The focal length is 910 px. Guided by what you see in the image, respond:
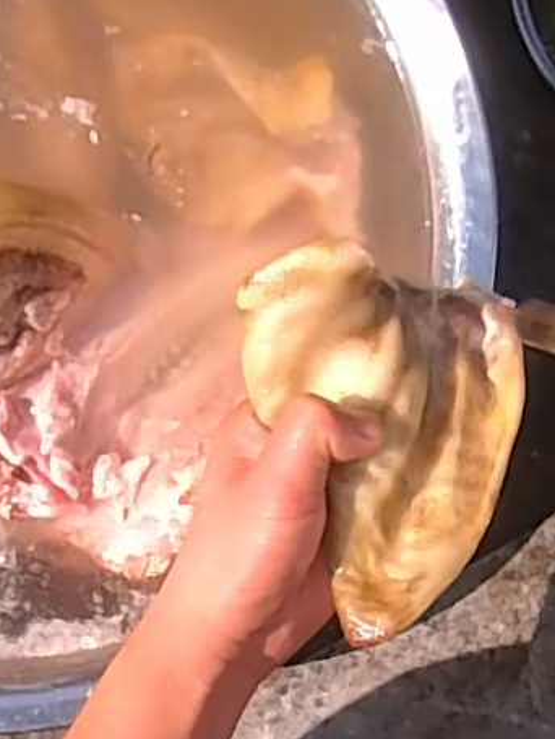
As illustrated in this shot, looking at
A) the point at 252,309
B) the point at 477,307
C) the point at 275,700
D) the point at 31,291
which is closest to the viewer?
the point at 252,309

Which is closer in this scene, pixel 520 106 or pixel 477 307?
pixel 477 307

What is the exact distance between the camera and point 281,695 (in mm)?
560

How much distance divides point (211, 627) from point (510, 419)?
144 mm

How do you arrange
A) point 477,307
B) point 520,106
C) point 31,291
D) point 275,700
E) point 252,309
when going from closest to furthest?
point 252,309, point 477,307, point 31,291, point 275,700, point 520,106

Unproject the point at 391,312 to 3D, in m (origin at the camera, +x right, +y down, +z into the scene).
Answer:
(0.044, -0.021, 0.353)

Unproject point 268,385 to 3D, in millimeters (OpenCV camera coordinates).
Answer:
(-3, 7, 347)

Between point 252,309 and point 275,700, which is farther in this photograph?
point 275,700

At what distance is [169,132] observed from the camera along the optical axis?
1.810 ft

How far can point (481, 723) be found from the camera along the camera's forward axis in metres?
0.565

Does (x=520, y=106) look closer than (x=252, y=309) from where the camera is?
No

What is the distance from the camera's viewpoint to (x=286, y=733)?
0.559 metres

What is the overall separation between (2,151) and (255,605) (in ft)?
1.020

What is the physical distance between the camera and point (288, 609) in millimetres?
340

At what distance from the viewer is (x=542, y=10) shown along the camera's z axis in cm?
66.8

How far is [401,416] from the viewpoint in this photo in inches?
13.51

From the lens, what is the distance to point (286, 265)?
33.1cm

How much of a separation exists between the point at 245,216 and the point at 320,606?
262 mm

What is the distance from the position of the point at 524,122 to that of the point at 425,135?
0.183 meters

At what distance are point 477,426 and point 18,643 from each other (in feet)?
0.909

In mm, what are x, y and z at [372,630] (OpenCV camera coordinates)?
(35, 96, 325)

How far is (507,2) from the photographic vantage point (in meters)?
0.663

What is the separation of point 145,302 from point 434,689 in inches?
11.85
